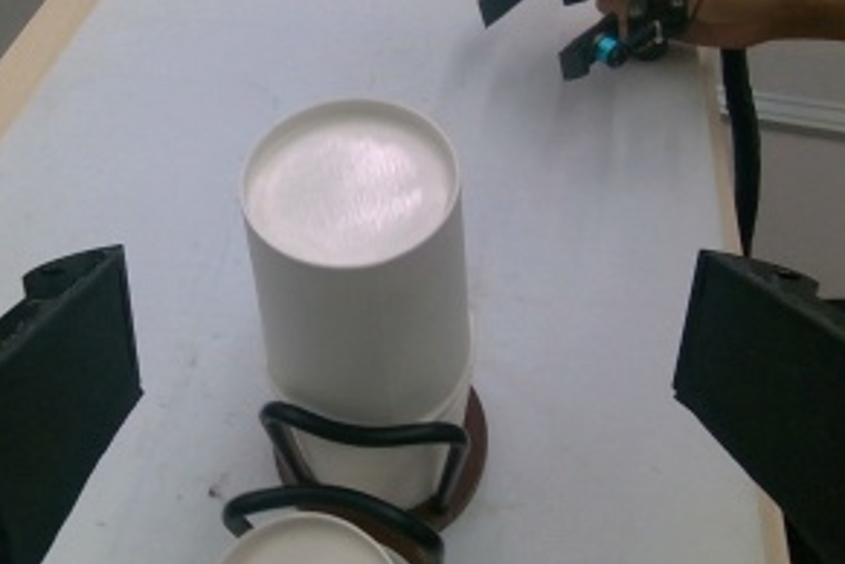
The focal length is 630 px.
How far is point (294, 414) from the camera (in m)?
0.198
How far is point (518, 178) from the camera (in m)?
0.413
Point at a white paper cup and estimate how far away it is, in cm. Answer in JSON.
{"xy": [349, 178], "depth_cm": 16.2}
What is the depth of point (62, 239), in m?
0.410
